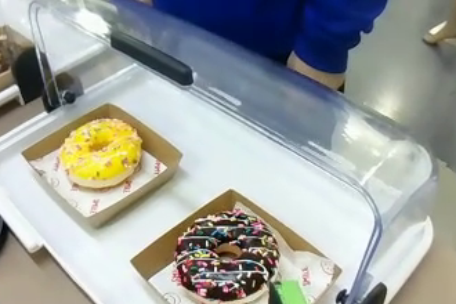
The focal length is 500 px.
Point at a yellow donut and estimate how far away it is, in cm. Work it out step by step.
Location: (101, 154)
Edge pixels: (60, 153), (140, 153)
Apparent size = 140 - 60 = 80 px
Physical size ~ 9.2 cm
Depth = focal length * physical size / apparent size = 500 * 9.2 / 80 = 57.5 cm
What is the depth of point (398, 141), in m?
0.329
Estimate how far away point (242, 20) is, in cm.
74.7
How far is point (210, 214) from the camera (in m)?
0.477
